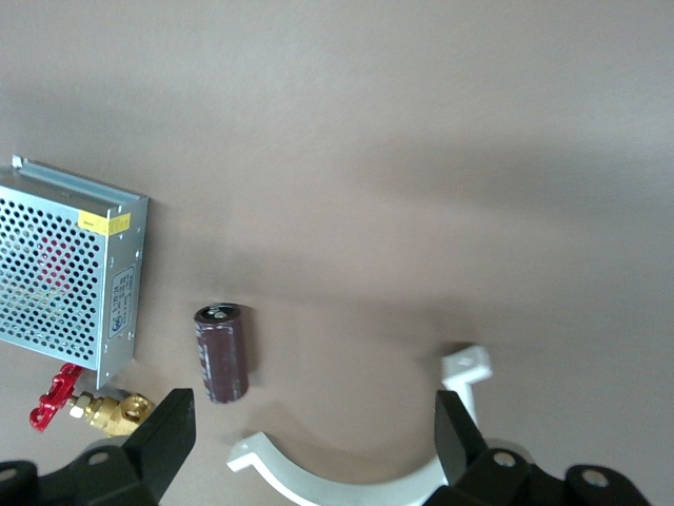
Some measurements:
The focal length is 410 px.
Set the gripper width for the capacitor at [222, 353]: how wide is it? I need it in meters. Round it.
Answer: That'd be about 0.03 m.
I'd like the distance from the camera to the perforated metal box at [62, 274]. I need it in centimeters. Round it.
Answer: Close to 25 cm.
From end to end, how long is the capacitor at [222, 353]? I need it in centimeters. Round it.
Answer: I make the capacitor at [222, 353] about 7 cm.
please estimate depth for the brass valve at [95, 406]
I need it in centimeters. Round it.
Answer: It's 30 cm away.
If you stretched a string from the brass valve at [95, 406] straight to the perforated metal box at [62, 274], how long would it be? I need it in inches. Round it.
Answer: Close to 4 in.
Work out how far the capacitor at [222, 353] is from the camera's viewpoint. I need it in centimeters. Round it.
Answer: Depth: 26 cm.
